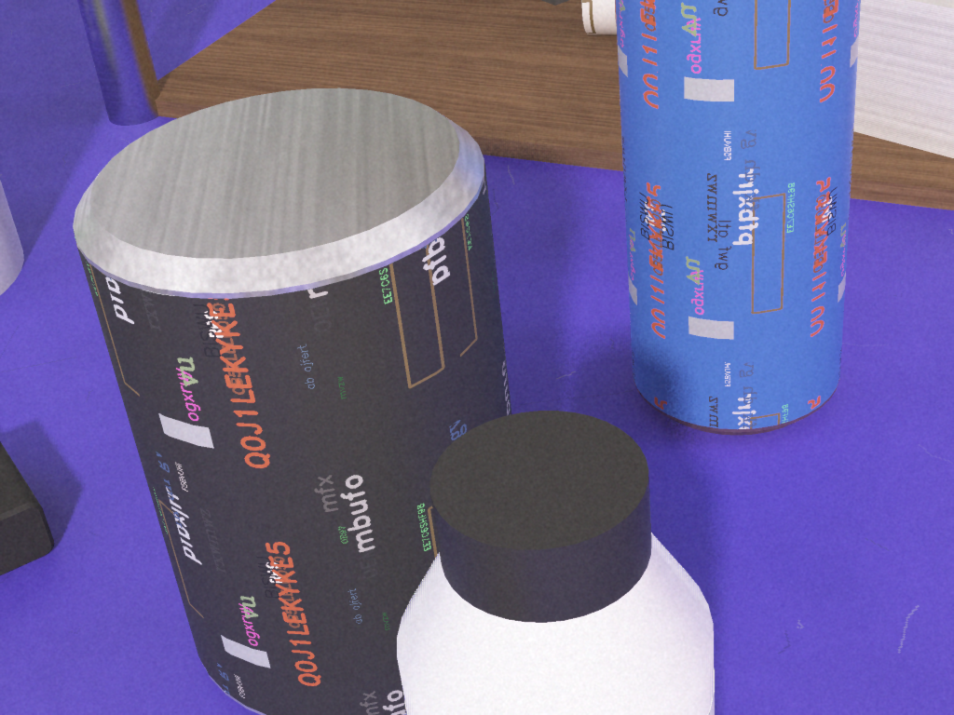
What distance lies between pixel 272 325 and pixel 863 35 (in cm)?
28.7

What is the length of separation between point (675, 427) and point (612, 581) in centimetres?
17.2

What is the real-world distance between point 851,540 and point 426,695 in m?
0.148

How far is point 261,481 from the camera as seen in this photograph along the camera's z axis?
246mm

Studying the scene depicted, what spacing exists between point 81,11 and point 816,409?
32.5cm

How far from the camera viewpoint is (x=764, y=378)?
33.7cm

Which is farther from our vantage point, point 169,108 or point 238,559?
point 169,108

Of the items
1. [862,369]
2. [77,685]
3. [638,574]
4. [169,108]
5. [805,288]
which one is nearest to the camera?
[638,574]

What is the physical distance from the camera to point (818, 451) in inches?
13.51

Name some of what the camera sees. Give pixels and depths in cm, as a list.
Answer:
- can [298,370]: 23.2 cm

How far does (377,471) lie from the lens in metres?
0.247

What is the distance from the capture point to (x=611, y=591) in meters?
0.189

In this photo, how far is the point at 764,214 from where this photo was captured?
31.2 centimetres

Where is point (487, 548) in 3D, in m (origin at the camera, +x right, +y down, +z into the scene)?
(0.001, 0.025, 0.183)

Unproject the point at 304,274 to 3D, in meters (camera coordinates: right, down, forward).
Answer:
(-0.027, -0.013, 0.224)

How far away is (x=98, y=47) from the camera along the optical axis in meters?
0.533

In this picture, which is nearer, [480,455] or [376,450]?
[480,455]

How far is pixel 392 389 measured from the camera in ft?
0.789
